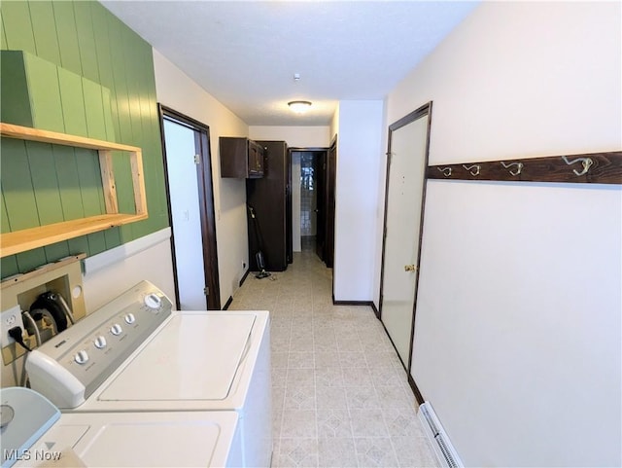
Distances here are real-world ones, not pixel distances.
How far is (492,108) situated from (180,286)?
2.92m

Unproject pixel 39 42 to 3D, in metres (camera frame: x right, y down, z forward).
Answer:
(-0.99, -0.70, 1.02)

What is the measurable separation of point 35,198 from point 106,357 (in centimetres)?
62

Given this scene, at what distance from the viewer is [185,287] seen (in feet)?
9.57

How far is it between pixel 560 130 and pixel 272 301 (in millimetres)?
3215

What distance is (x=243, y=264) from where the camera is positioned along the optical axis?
429 centimetres

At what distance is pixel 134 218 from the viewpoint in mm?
1270

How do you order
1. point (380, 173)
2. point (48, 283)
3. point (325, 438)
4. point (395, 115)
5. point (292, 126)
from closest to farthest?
point (48, 283)
point (325, 438)
point (395, 115)
point (380, 173)
point (292, 126)

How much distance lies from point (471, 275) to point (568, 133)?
0.70m

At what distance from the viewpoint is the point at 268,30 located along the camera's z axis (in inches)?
59.6

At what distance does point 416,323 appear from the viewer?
2062 millimetres

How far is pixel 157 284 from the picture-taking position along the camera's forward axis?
1823mm

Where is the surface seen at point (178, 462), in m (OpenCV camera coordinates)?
(-0.34, 0.59, 0.72)

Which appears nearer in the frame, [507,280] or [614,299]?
[614,299]

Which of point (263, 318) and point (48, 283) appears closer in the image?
point (48, 283)

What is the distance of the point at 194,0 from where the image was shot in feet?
4.08

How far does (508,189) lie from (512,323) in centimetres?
52

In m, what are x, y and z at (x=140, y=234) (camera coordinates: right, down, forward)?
(-0.98, 0.00, 1.62)

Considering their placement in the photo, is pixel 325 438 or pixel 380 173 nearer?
pixel 325 438

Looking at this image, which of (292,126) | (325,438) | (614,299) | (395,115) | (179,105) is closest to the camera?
(614,299)

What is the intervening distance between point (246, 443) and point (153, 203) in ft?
4.71

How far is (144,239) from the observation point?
164cm

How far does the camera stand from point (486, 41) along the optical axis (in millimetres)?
1252
